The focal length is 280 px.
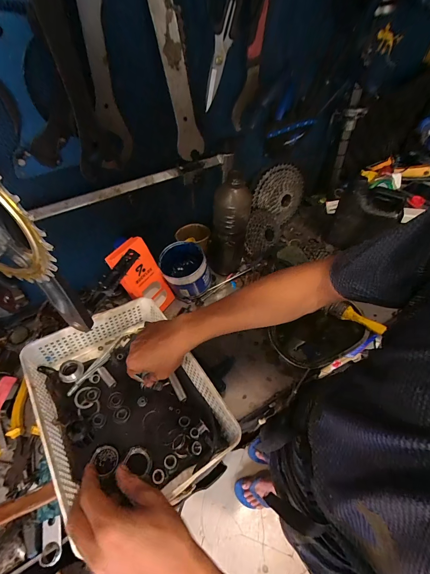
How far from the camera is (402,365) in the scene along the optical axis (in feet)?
0.803

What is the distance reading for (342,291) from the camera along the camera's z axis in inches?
14.45

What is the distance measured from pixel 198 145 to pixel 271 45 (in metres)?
0.174

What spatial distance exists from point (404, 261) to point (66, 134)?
465 millimetres

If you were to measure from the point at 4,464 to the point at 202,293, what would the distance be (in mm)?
480

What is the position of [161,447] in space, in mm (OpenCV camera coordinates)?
(-89, 264, 455)

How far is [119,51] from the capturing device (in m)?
0.384

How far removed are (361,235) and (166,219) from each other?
0.482m

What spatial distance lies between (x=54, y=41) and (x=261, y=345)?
57.4 centimetres

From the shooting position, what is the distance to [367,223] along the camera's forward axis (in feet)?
2.175

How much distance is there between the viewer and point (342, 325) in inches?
24.24

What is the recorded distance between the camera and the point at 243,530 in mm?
1063

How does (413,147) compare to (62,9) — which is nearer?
(62,9)

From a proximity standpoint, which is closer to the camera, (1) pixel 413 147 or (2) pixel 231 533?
(1) pixel 413 147

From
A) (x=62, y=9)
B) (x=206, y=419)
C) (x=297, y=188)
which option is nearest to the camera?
(x=62, y=9)

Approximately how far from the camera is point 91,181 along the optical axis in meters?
0.457

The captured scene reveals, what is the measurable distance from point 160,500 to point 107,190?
0.455 m

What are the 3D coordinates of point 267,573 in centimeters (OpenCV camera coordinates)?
(19.1, 103.0, 99.1)

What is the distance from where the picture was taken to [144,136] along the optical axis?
0.466 metres

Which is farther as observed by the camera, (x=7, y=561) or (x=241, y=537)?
(x=241, y=537)

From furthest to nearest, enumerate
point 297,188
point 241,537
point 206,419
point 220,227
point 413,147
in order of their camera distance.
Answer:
point 241,537 → point 413,147 → point 297,188 → point 220,227 → point 206,419

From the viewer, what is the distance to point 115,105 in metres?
0.416

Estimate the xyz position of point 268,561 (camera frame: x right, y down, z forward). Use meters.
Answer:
(0.196, 1.008, 1.010)
